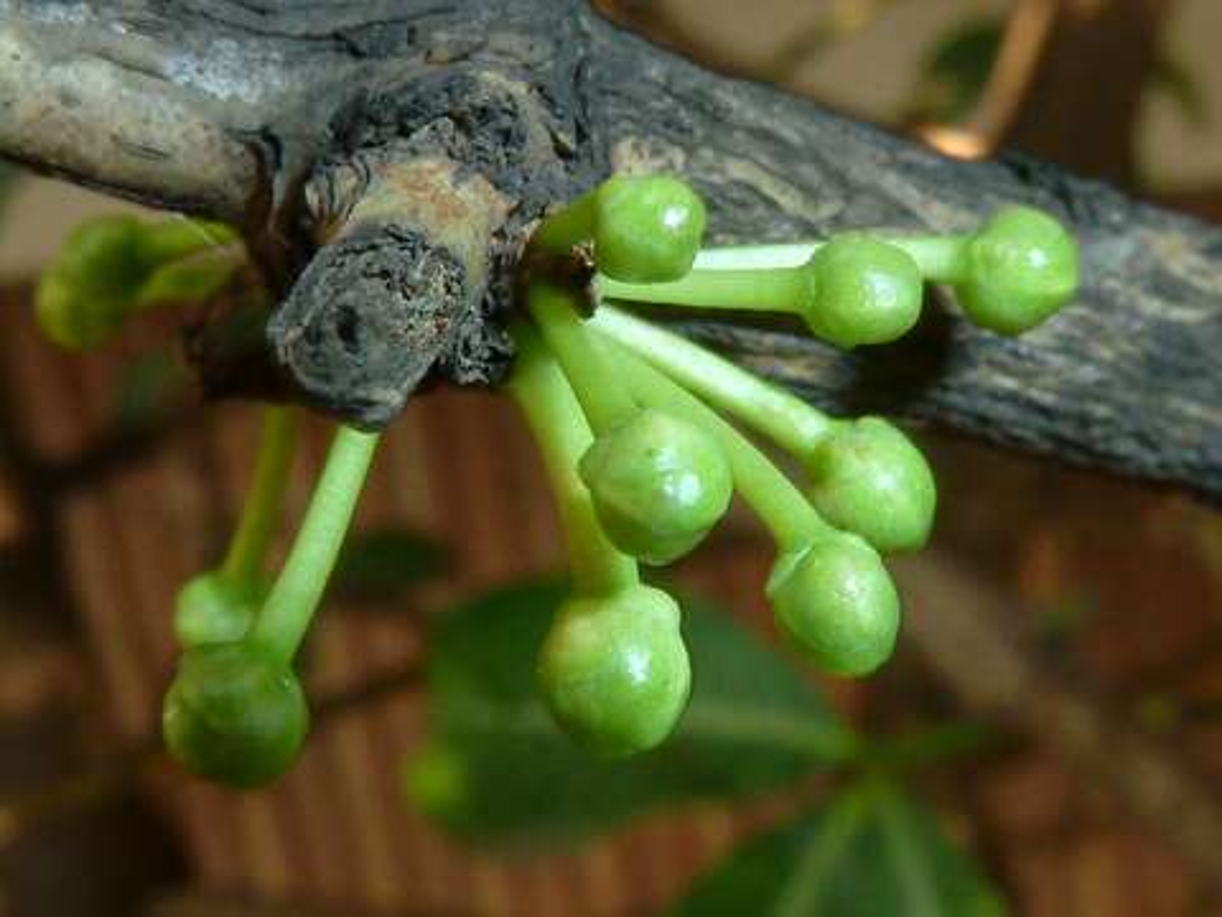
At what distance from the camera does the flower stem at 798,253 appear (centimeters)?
11.3cm

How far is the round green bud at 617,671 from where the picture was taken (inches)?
4.1in

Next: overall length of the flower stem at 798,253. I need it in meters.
0.014m

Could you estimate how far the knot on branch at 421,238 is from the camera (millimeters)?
98mm

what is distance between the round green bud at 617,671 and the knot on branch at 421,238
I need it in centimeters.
1.7cm

